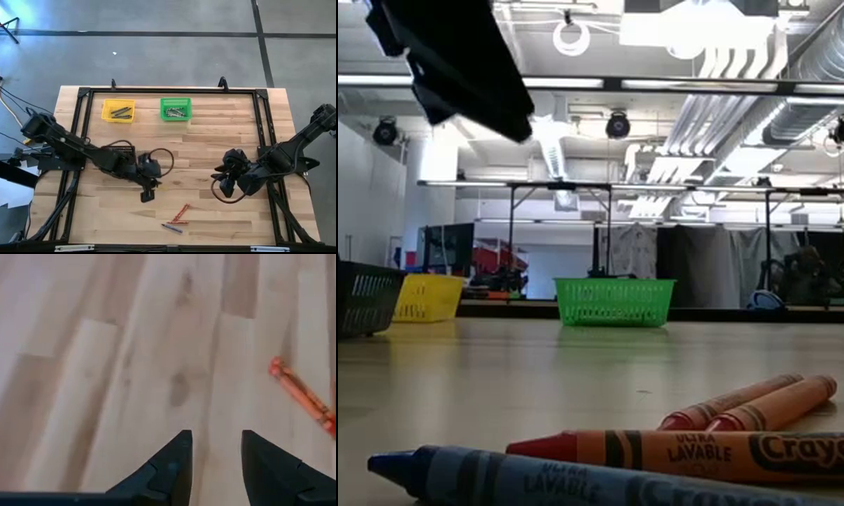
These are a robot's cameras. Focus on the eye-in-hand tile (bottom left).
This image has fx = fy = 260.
(1) Moving forward 60mm along where it's aimed, does the hand stay short of the crayons at (313, 401)?
(1) Yes
(2) No
Solution: 1
